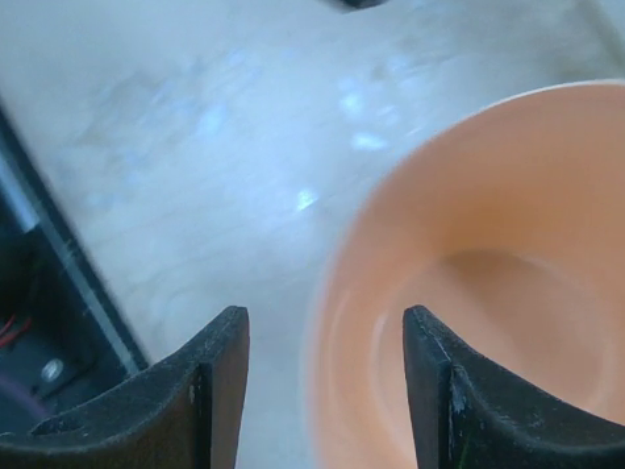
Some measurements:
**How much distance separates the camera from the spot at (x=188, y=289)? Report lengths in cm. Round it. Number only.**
47

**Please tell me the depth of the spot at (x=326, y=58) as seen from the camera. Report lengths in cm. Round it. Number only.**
50

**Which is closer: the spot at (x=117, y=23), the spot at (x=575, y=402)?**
spot at (x=575, y=402)

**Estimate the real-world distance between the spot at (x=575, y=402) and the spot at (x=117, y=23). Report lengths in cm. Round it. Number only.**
51

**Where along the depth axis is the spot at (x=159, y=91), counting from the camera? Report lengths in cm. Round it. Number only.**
51

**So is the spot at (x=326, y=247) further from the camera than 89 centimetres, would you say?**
no

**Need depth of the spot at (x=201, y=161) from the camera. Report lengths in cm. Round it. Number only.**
50

